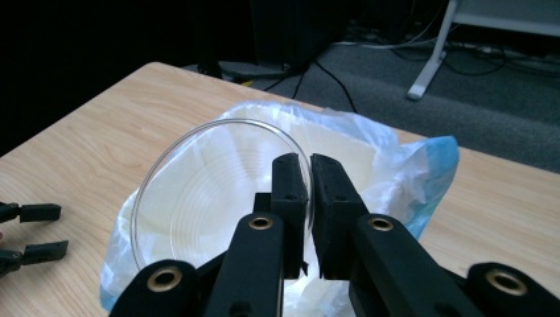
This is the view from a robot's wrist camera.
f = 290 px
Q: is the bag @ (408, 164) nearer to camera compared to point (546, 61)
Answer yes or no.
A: yes
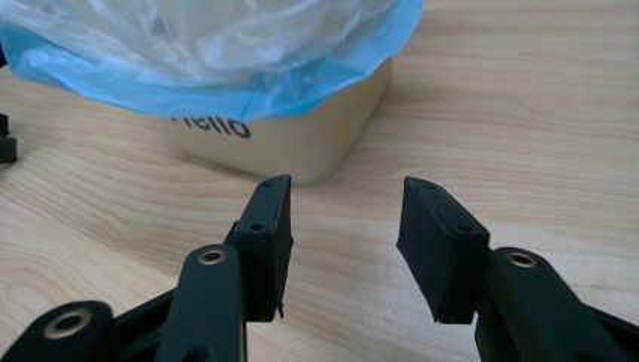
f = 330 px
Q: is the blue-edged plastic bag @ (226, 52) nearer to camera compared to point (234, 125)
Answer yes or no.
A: yes
